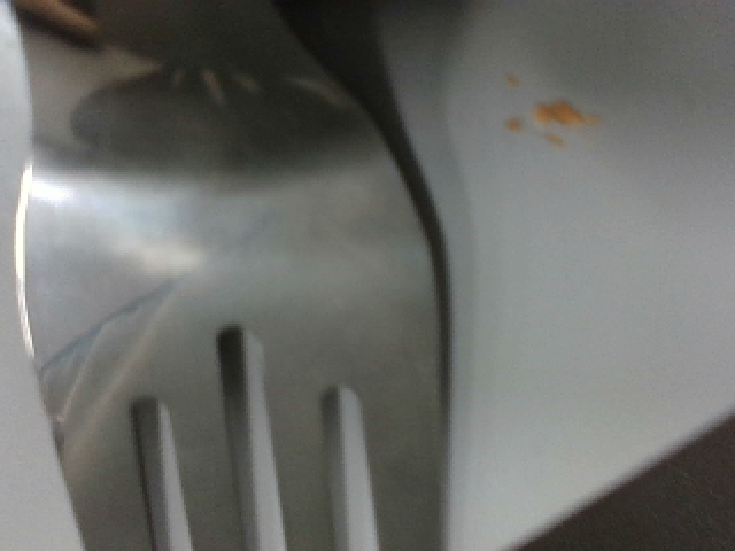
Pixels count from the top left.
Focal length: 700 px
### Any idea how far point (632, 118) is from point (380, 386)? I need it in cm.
3.9

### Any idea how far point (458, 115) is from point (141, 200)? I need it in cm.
3.2

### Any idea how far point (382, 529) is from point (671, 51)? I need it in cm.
6.1

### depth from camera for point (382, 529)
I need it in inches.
3.4

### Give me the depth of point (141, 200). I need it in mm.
70

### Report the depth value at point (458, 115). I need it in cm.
6.8

